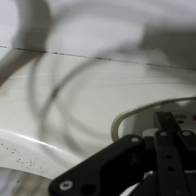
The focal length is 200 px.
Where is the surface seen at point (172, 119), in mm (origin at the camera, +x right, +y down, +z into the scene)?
(54, 15, 143)

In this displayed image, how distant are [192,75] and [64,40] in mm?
138

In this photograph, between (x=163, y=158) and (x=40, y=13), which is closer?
(x=163, y=158)

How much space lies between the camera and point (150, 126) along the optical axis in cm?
19.7

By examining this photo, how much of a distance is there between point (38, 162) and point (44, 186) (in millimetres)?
294

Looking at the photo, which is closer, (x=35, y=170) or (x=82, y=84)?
(x=82, y=84)

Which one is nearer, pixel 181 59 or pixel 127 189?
pixel 127 189

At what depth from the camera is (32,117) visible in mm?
196

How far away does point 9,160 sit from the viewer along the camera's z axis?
0.238m

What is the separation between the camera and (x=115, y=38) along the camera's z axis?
19.4 centimetres

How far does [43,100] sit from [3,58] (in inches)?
2.24

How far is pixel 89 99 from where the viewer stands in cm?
20.2

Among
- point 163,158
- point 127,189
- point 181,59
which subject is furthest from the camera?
point 181,59

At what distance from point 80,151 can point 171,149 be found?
0.354ft

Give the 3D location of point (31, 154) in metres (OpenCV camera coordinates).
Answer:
(-0.063, 0.055, 0.208)

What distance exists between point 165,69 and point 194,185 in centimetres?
15.1

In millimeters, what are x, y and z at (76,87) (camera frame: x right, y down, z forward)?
(-20, -10, 205)

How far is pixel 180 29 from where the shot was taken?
17.8cm

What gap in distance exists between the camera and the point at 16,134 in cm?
19.3

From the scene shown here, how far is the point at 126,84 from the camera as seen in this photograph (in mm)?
207

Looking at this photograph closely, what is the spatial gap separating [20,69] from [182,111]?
0.540 ft

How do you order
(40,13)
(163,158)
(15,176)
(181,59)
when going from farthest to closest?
1. (15,176)
2. (181,59)
3. (40,13)
4. (163,158)

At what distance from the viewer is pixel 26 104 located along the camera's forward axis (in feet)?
0.652
